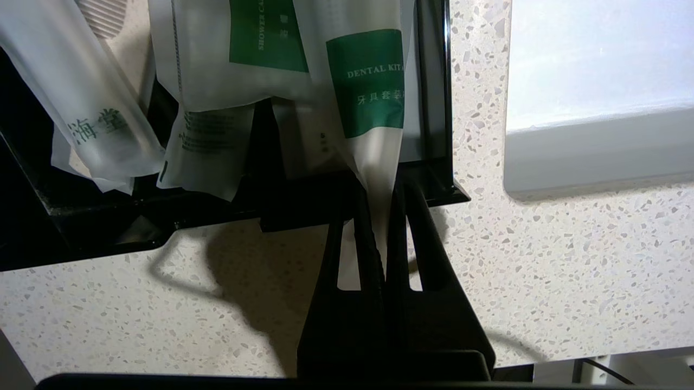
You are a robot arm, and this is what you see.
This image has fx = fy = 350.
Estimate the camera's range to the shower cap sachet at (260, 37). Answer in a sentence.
From where the picture was taken, the shower cap sachet at (260, 37) is about 122 millimeters away.
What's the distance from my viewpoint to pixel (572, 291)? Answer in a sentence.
Pixel (572, 291) lies at roughly 226 millimeters from the camera.
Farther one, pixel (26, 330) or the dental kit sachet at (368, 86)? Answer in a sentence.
Of the pair pixel (26, 330) and the dental kit sachet at (368, 86), the one farther out is pixel (26, 330).
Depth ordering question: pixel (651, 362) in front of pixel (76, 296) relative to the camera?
No.
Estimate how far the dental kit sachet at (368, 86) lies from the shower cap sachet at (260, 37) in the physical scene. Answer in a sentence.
Going straight from the shower cap sachet at (260, 37) to the dental kit sachet at (368, 86) covers 47 millimeters.
